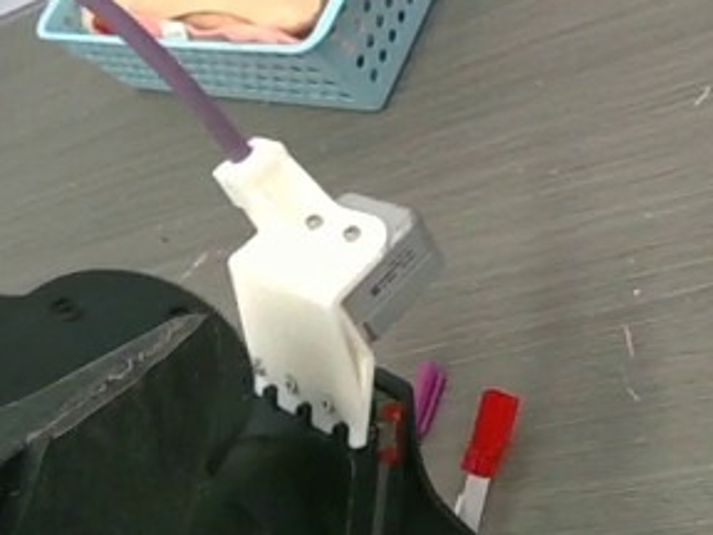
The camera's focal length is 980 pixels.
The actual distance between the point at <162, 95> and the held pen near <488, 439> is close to 42.5 cm.
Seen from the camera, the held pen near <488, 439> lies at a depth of 46.0 cm.
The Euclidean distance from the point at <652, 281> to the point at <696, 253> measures 2.5 cm.
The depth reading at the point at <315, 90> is 61.9 cm.
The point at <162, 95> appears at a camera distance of 76.4 cm.
